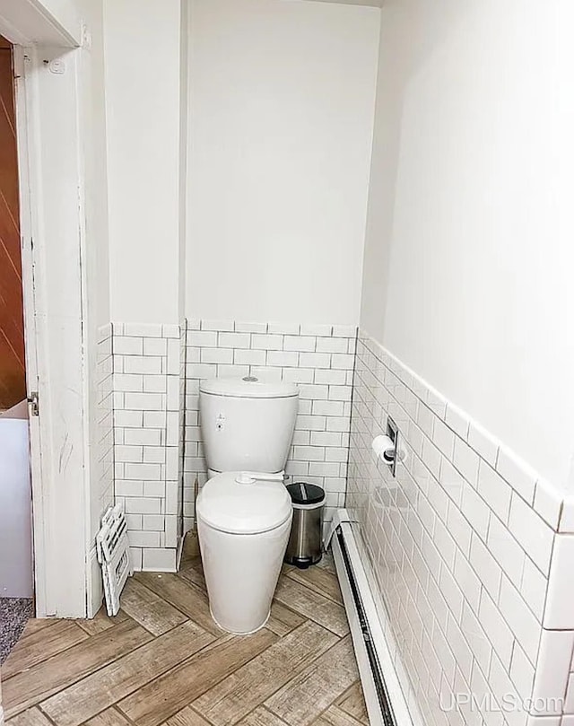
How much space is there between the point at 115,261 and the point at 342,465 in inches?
53.1

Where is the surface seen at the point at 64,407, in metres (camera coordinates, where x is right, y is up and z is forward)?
(-0.77, -0.15, 2.04)

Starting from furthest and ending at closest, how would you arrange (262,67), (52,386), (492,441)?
1. (262,67)
2. (52,386)
3. (492,441)

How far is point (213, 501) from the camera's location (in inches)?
84.1

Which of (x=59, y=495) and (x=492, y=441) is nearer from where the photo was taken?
(x=492, y=441)

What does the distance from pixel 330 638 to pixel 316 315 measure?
1297mm

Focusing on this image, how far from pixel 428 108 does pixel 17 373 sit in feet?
7.67

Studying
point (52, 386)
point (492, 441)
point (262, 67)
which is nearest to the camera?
point (492, 441)

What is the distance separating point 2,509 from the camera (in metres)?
2.22

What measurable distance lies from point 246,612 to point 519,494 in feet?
4.67

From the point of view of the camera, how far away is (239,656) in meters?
2.06

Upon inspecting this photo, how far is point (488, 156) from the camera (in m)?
1.22

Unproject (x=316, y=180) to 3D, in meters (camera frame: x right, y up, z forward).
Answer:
(0.12, 0.77, 2.51)

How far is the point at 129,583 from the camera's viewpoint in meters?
2.44

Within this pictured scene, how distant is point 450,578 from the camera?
1.33 meters

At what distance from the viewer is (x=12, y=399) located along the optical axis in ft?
10.0

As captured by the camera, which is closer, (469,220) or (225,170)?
(469,220)

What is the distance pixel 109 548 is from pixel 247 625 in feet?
1.92

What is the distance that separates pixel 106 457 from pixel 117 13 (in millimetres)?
1618

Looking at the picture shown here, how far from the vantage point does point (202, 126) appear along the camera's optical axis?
2.44 meters

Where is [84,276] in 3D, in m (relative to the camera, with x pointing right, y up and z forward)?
(-0.67, 0.29, 1.98)

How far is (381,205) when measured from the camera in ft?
7.41

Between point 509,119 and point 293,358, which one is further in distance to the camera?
point 293,358
